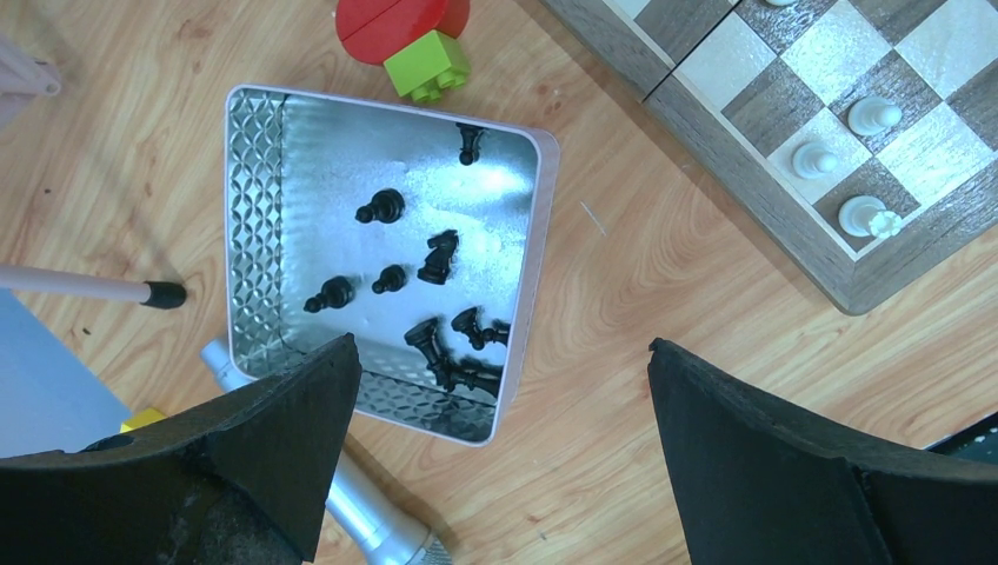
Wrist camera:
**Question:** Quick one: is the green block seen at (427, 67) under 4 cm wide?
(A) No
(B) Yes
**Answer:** B

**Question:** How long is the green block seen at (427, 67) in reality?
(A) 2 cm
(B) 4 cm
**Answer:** B

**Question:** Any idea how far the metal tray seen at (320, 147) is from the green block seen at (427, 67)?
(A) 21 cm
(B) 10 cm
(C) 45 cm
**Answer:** B

